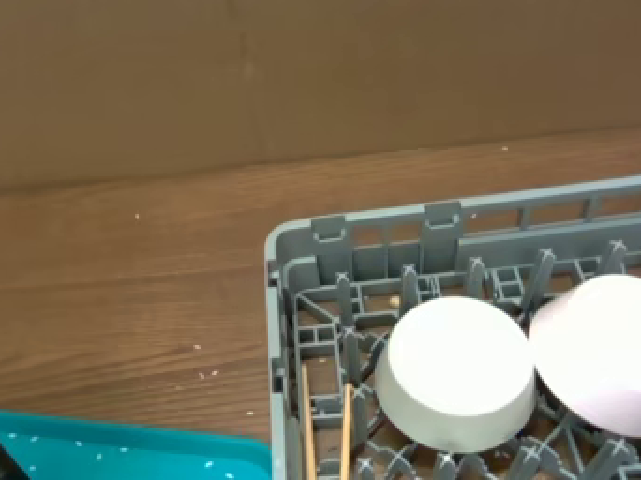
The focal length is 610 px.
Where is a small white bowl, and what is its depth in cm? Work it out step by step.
Location: (456, 394)
Edges: (375, 374), (533, 374)
Span in the image = 533 - 375 = 158 px
True span ≈ 10.8 cm
Distance = focal length × true span / span in the image = 610 × 10.8 / 158 = 41.7 cm
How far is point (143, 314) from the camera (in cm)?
63.6
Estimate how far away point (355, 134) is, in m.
0.687
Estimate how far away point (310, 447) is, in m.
0.495
